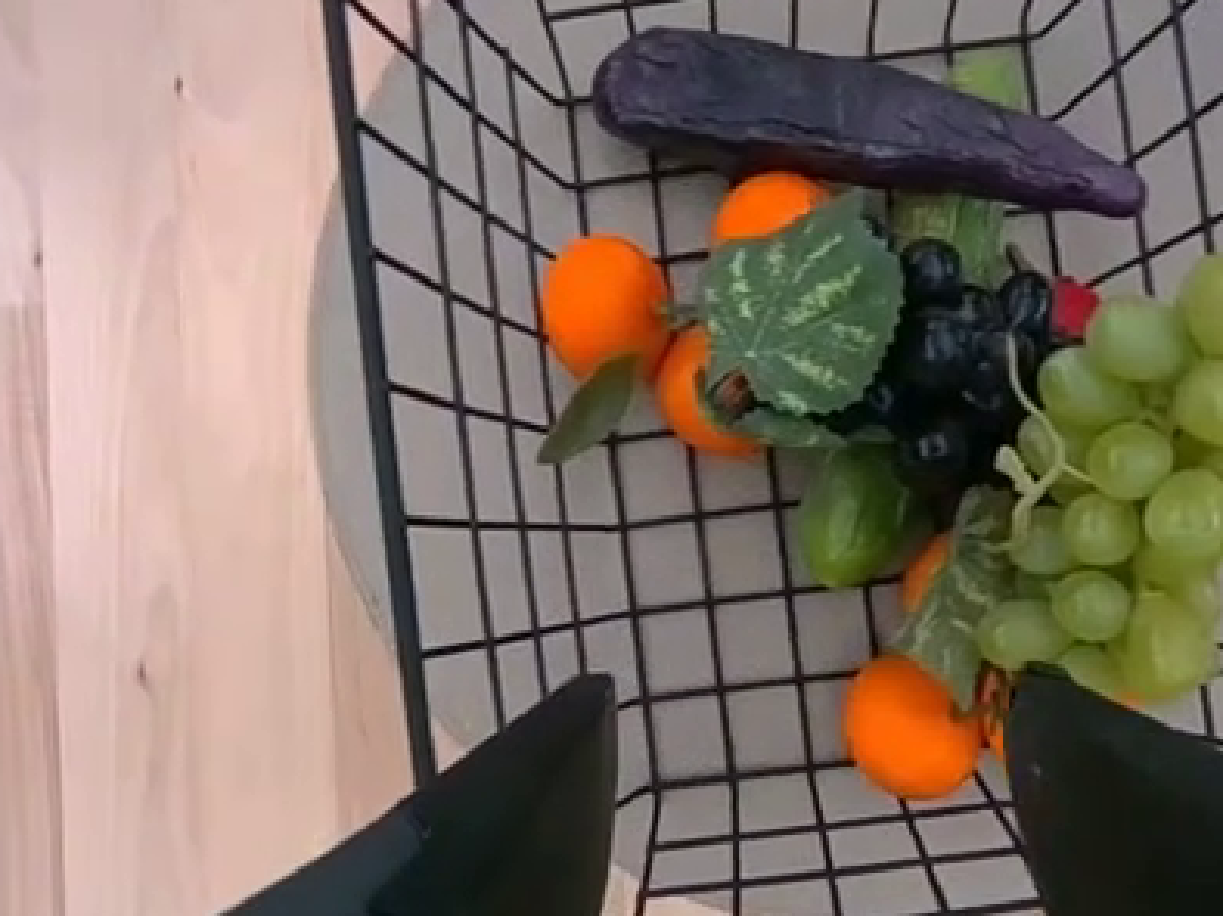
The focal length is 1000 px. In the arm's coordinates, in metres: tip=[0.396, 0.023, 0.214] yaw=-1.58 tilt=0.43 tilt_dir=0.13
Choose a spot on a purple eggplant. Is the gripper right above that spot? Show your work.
Purple eggplant: at (855, 122)
Spot straight below the gripper: (802, 647)
Offset right in the picture ≈ 0.015 m
Offset up in the picture ≈ 0.153 m
Picture right, in the arm's axes = (cos(yaw), sin(yaw)) = (cos(-1.58), sin(-1.58)) = (-0.009, -1.000)
Picture up, in the arm's axes = (-sin(yaw), cos(yaw)) = (1.000, -0.009)
Move = offset right * picture right + offset up * picture up = 0.015 * (-0.009, -1.000) + 0.153 * (1.000, -0.009) = (0.153, -0.016) m
Goal = tip + move = (0.396, 0.023) + (0.153, -0.016) = (0.549, 0.007) m
Distance to move = sqrt(0.153^2 + (-0.016)^2) = 0.154 m
Lined up (within 0.02 m)? 0.154 >= 0.02, so no
